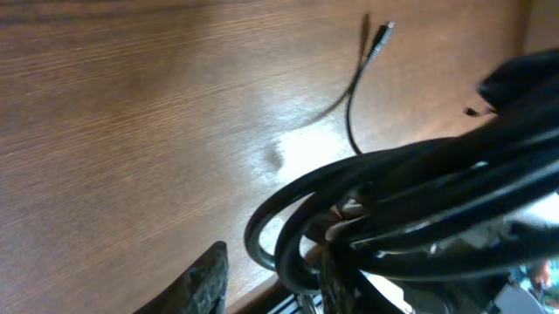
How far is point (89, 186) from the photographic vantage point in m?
0.213

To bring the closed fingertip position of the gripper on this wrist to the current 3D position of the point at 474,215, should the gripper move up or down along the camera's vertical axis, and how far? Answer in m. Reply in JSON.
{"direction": "up", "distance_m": 0.018}

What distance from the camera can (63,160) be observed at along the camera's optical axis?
7.86 inches

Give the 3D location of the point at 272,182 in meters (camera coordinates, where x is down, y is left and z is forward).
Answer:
(0.028, 0.009, 0.311)

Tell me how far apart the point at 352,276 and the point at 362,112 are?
0.322 metres

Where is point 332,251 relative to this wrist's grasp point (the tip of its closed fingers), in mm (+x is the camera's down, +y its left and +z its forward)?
(-5, -17, -10)

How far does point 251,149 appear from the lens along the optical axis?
286mm

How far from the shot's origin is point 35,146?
189 mm

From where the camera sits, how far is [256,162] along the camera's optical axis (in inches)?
11.54

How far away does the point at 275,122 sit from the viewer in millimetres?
294

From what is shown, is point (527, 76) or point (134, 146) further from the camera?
point (134, 146)

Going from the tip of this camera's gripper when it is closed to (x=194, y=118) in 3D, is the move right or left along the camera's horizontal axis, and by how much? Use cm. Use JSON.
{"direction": "left", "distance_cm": 7.3}

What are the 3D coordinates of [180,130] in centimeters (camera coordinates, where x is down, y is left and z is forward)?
(-2.3, 8.5, 24.1)

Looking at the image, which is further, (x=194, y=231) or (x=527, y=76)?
(x=194, y=231)

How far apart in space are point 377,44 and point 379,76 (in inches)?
1.60

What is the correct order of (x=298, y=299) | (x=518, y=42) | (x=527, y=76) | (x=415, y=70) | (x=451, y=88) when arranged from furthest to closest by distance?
(x=518, y=42) → (x=451, y=88) → (x=415, y=70) → (x=298, y=299) → (x=527, y=76)

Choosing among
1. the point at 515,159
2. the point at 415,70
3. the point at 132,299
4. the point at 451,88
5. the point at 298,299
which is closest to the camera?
the point at 515,159

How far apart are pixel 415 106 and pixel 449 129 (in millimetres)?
131

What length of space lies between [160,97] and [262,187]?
136 mm

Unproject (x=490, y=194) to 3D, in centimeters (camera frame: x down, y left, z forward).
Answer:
(1.0, -5.5, 7.4)

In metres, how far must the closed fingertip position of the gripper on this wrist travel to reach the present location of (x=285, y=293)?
0.290

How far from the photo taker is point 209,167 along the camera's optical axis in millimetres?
265

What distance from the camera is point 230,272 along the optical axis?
1.012ft

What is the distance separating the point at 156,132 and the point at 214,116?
0.167ft

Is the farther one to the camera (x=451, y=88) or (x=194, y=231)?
(x=451, y=88)

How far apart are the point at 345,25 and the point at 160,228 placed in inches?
11.18

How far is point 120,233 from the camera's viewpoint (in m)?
0.234
